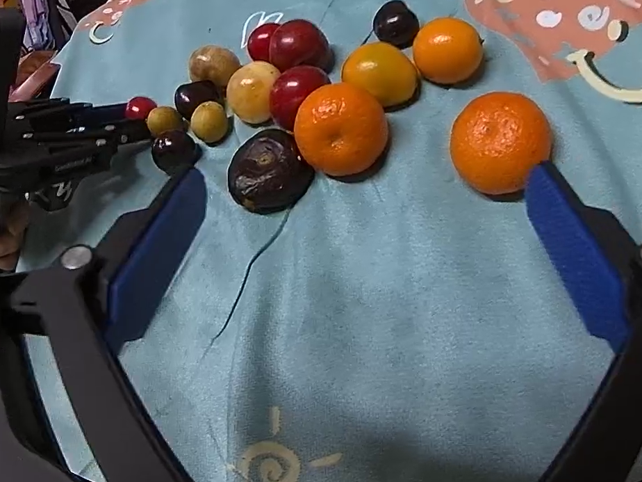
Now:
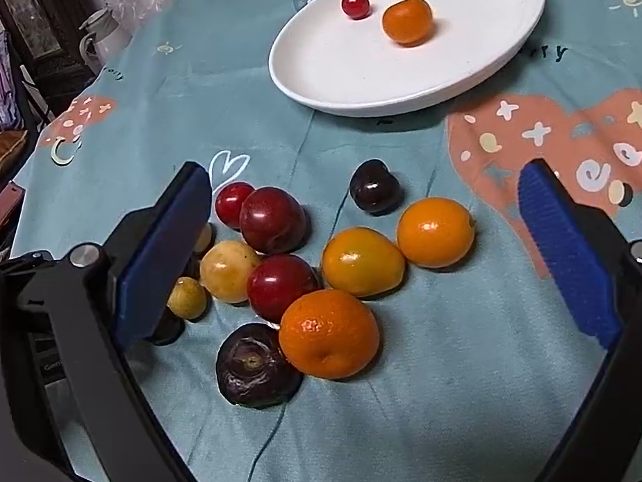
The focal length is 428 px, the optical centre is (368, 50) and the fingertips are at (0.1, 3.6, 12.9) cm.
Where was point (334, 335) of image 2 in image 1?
[345, 116]
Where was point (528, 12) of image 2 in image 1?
out of view
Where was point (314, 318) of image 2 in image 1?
[327, 101]
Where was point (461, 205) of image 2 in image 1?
[471, 26]
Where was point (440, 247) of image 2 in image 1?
[450, 59]
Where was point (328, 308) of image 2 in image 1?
[342, 94]
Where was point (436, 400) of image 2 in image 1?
[436, 192]
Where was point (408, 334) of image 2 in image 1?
[416, 135]
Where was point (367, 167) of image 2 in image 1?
[390, 6]
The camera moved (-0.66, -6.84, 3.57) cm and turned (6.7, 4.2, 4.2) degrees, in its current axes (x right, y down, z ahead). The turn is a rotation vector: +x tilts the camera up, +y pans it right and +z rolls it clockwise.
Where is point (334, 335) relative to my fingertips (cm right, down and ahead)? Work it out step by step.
Same point in image 1: (345, 116)
Lens distortion: too large to triangulate
Estimated depth ≈ 15.3 cm
Right of the camera ≈ -1.4 cm
Down from the camera ≈ 12.1 cm
Offset = (right, down, depth) − fingertips = (-1.4, 12.1, 15.3) − (0.1, 3.6, 12.9) = (-1.5, 8.5, 2.4) cm
Between the fingers? no
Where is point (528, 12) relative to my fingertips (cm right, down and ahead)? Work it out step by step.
Same point in image 1: out of view, so can't triangulate
Estimated depth ≈ 32.5 cm
Right of the camera ≈ 12.8 cm
Down from the camera ≈ -3.0 cm
Offset = (right, down, depth) − fingertips = (12.8, -3.0, 32.5) − (0.1, 3.6, 12.9) = (12.7, -6.6, 19.6) cm
Between the fingers? no
